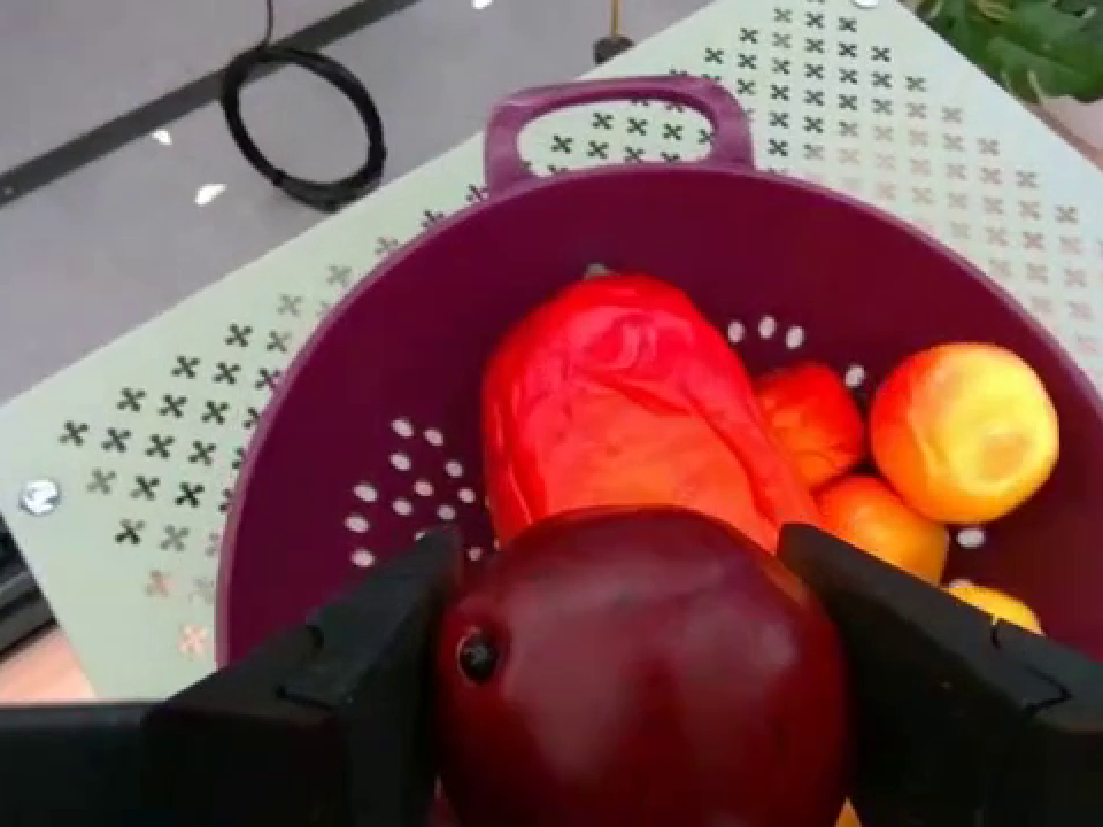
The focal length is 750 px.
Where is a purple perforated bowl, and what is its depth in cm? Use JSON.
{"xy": [803, 267], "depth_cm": 15.7}
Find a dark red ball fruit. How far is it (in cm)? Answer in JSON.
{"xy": [644, 667], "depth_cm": 7.1}
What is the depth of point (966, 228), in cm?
22.6
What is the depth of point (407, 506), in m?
0.16
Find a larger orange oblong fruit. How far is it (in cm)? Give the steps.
Pixel: (961, 423)
Edge pixels: (899, 366), (1027, 494)
Span in pixels = √((1027 - 899)² + (494 - 366)²) = 181 px
Physical span ≈ 3.0 cm
Depth = focal length × physical span / span in pixels = 750 × 3.0 / 181 = 12.4 cm
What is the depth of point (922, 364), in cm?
13.3
